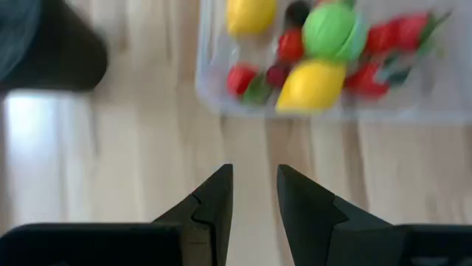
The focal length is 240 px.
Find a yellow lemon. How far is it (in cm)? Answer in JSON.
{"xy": [312, 89], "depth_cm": 18.9}
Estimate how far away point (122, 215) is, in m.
0.247
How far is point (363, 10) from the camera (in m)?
0.223
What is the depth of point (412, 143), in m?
0.214
